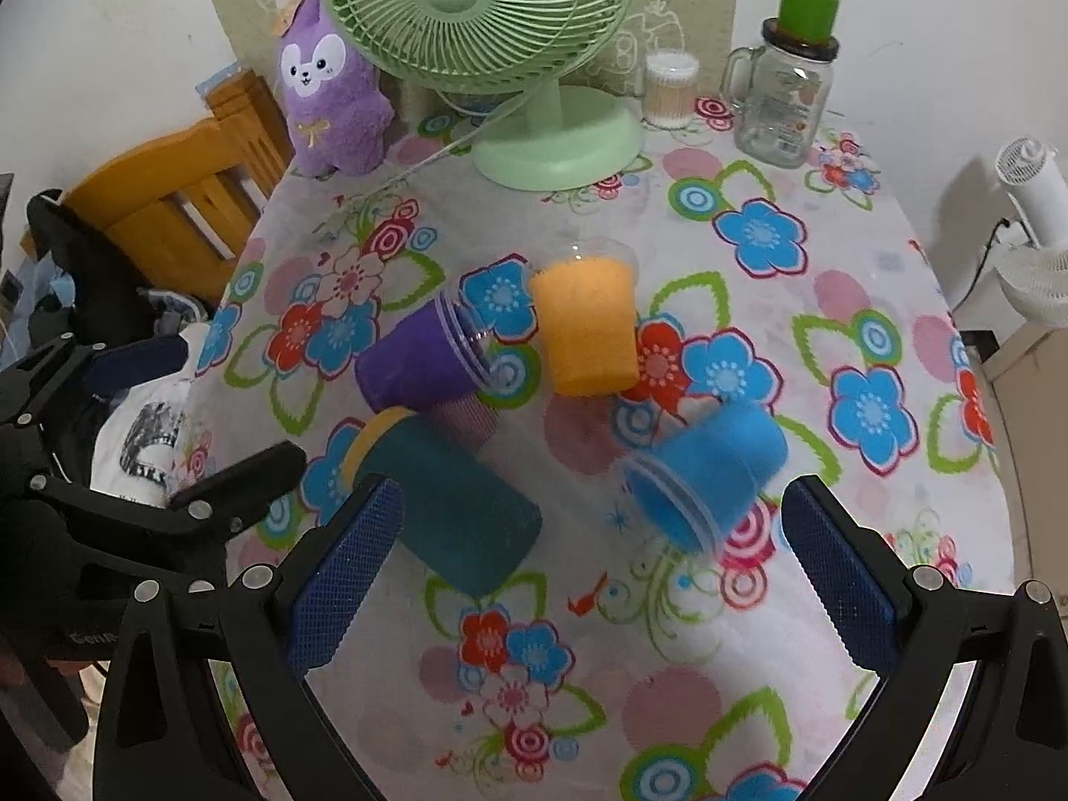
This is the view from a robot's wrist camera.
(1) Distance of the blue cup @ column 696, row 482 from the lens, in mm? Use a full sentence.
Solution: In camera coordinates, the blue cup @ column 696, row 482 has a depth of 203 mm.
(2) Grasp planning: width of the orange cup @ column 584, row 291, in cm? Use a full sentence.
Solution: Width-wise, the orange cup @ column 584, row 291 comes in at 5.9 cm.
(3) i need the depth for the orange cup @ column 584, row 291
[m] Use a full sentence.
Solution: Along the camera's viewing axis, the orange cup @ column 584, row 291 is 0.267 m out.
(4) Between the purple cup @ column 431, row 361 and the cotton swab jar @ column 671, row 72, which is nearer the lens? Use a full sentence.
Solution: Between the cotton swab jar @ column 671, row 72 and the purple cup @ column 431, row 361, the one that comes first in depth is the purple cup.
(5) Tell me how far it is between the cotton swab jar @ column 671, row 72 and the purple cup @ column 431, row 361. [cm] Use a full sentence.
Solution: The cotton swab jar @ column 671, row 72 and the purple cup @ column 431, row 361 sit about 35.4 cm from each other.
